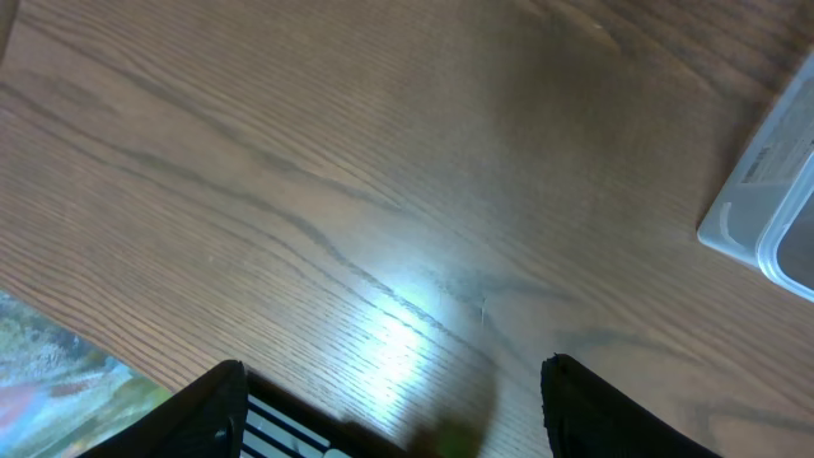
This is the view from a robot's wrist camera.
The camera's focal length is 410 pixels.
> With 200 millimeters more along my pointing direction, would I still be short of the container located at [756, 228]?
No.
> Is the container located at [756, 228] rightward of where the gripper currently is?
Yes.
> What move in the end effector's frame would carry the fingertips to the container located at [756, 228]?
197 millimeters right, then 29 millimeters down, then 138 millimeters forward.
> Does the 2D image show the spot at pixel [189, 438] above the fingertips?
No.
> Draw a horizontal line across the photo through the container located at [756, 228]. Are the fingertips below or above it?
Below.
